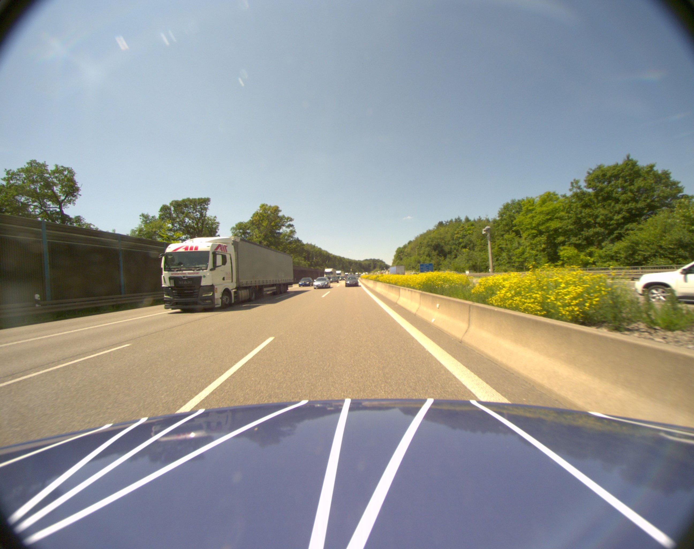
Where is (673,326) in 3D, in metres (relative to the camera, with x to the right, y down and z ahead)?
(3.98, 0.60, 2.99)

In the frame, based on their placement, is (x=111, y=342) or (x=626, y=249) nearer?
(x=111, y=342)

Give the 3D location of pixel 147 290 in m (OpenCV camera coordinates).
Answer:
(-15.16, 0.99, 18.40)

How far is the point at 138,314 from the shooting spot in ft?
43.2

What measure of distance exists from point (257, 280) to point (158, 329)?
862cm

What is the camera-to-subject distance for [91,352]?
5977 mm

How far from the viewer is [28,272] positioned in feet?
38.2

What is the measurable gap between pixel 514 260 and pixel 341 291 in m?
39.7

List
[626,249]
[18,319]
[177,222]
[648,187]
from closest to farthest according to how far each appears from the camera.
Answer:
[18,319] < [626,249] < [648,187] < [177,222]

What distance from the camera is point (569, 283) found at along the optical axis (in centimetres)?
410

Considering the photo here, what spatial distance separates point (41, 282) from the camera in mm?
12103

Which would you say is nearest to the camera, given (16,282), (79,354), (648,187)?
(79,354)

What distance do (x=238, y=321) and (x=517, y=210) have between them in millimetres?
67731

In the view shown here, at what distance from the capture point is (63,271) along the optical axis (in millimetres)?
13084

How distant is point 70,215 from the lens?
42747 mm

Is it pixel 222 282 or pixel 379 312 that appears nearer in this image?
pixel 379 312

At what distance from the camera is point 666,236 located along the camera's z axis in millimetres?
17159

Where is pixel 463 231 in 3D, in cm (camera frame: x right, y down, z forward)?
(3743, -1482, 7916)

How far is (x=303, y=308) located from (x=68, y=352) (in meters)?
8.18

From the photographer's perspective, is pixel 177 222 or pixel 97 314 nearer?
pixel 97 314

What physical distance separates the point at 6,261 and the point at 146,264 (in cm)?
758

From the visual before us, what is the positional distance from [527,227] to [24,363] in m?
53.7

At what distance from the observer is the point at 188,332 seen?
7889 millimetres
